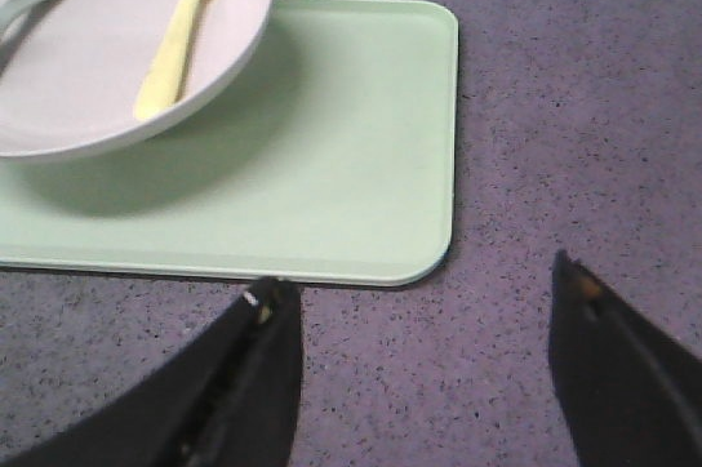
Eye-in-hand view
Can you confirm the jaws are lined up with the tray at (350, 159) to within 5.1 centimetres?
(1) No
(2) Yes

(1) No

Estimate how far from the lens the tray at (350, 159) is.
(1) 40 centimetres
(2) 74 centimetres

(1) 40 centimetres

How far away from the viewer does the plate at (78, 67) sit?
(1) 213 centimetres
(2) 45 centimetres
(3) 463 centimetres
(4) 98 centimetres

(2) 45 centimetres

Checking alignment with the plate at (78, 67): does the arm go left or right?
(1) right
(2) left

(2) left

How much more forward travel do the fingers need to be level with the fork at (180, 29)?
(1) 20 centimetres
(2) 34 centimetres

(2) 34 centimetres

How far do the fingertips need to slide left or right to match up with the fork at (180, 29)?
(1) 16 centimetres right
(2) 16 centimetres left

(2) 16 centimetres left

